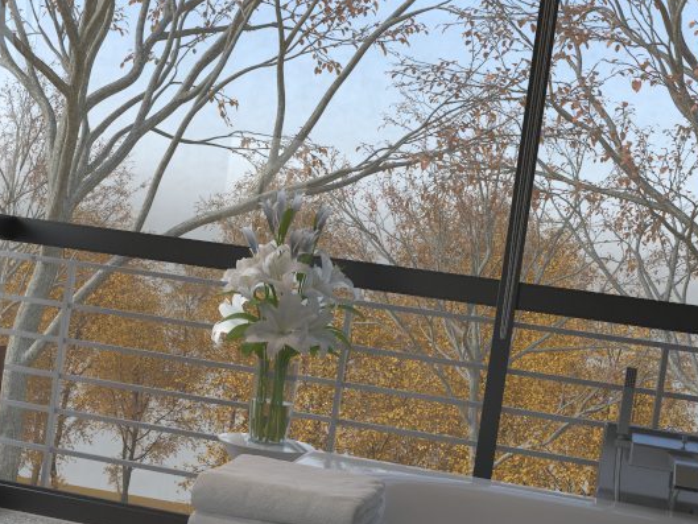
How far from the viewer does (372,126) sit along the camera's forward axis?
240 inches

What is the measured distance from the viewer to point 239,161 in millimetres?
6259

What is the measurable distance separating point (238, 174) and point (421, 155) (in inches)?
333

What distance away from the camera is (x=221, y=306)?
3623 mm

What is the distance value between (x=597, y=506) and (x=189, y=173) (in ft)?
12.3

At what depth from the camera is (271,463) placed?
92.7 inches

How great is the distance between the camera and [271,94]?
250 inches

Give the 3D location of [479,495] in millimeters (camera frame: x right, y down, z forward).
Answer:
(355, 638, 3215)

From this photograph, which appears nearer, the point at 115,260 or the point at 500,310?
the point at 500,310

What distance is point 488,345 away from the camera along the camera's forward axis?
3650 centimetres

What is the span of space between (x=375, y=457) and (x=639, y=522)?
55.0m

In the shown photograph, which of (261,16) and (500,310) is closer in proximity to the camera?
(500,310)

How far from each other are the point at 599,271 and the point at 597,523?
8.53ft

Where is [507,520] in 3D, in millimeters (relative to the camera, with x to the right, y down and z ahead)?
(424, 697, 3176)

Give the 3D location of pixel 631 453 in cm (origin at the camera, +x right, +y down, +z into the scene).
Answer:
(78, 53, 331)

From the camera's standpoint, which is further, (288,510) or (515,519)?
(515,519)

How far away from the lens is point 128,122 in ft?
21.4

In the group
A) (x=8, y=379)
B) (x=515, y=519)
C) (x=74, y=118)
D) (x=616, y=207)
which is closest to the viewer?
(x=515, y=519)

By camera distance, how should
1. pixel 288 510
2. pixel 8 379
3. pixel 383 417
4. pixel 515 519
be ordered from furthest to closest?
pixel 383 417, pixel 8 379, pixel 515 519, pixel 288 510

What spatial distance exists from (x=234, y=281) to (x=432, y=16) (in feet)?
10.4

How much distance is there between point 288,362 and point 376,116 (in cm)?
266

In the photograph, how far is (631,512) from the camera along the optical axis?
3190 millimetres

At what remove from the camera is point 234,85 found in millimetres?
6339
